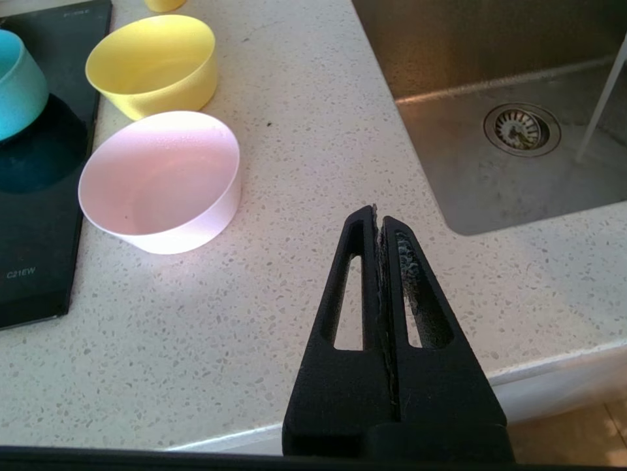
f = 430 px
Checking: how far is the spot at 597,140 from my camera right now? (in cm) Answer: Roughly 60.3 centimeters.
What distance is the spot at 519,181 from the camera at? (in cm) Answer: Estimated at 58.0 centimeters.
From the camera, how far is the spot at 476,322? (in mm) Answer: Close to 286 millimeters.
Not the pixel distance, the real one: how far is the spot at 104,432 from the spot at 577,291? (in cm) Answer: Estimated: 32.9 centimeters.
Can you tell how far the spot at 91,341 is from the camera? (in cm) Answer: The camera is 30.7 centimeters from the spot at 91,341.
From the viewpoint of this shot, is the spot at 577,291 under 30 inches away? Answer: Yes.
